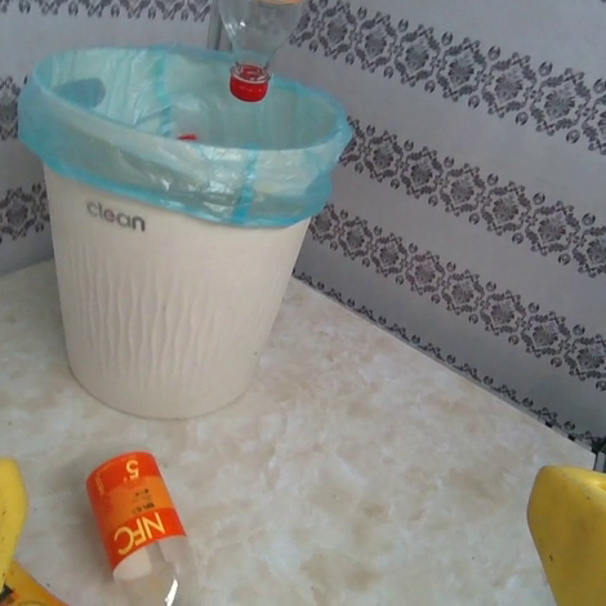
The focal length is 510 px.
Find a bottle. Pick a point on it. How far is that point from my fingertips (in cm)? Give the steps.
Where the fingertips would meet: pixel (278, 487), depth ≈ 9.4 cm
Bottle: pixel (148, 552), depth ≈ 36.3 cm
Ahead = object depth - fingertip depth = 36.3 - 9.4 = 26.9 cm
Right of the fingertips ≈ -9.1 cm
Down from the fingertips ≈ 14.6 cm
Straight-line distance = √(ahead² + right² + down²) = √(26.9² + (-9.1)² + 14.6²) = 31.9 cm
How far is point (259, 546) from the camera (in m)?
0.43
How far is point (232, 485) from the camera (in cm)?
47.5
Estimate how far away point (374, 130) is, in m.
0.70
